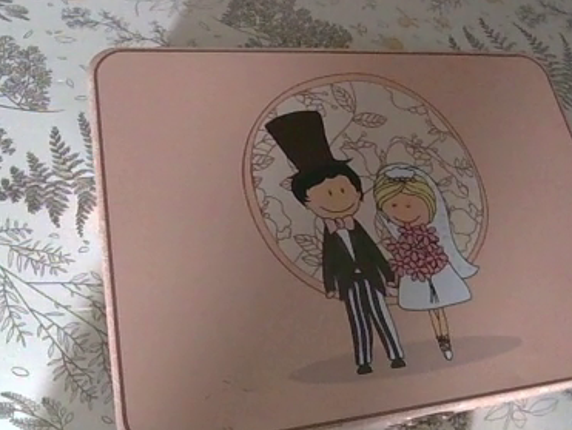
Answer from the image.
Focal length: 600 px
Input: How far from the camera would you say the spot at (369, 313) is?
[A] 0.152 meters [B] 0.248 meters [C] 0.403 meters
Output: [B]
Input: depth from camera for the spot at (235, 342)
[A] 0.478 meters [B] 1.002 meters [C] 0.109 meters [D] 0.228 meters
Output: [D]
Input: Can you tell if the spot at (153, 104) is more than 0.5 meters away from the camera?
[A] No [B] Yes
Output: [A]
